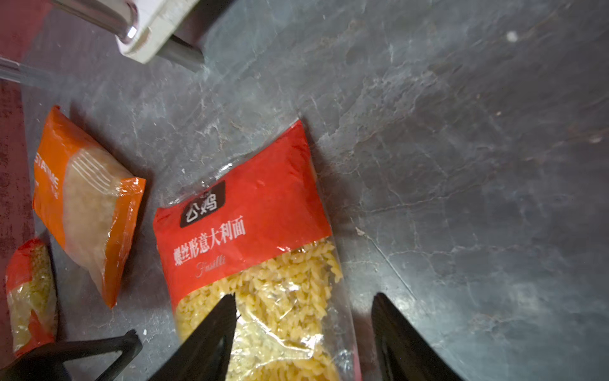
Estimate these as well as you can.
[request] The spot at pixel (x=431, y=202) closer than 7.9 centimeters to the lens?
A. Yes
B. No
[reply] B
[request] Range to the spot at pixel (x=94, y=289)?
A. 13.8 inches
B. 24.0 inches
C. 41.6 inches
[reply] A
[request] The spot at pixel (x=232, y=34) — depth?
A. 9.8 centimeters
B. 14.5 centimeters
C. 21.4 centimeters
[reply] C
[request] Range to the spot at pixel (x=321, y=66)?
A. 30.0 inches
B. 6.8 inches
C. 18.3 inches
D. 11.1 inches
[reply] B
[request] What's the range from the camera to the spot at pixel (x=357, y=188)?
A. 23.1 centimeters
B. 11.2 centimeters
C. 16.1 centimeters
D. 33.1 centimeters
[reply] C
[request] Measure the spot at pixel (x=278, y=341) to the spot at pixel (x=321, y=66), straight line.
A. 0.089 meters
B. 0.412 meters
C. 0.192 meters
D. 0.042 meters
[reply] C
